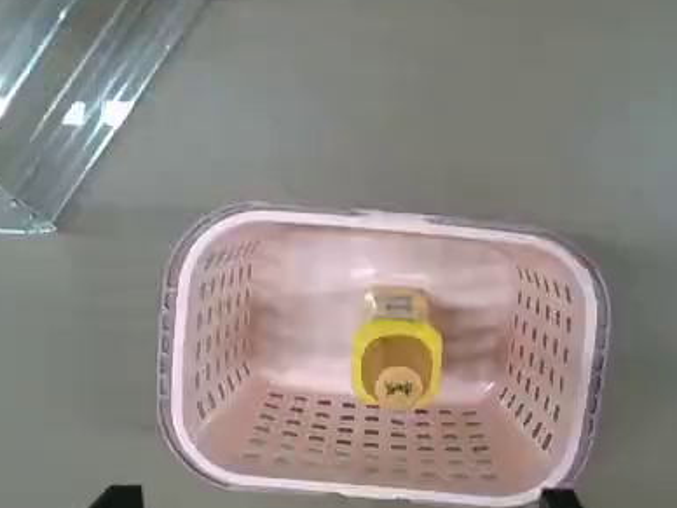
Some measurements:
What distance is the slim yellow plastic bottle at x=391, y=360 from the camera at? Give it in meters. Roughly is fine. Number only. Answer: 0.43
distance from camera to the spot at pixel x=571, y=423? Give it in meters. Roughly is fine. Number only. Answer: 0.45
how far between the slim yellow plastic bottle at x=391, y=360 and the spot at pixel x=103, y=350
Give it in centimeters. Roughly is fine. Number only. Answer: 33
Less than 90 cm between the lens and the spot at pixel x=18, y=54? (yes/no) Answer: yes
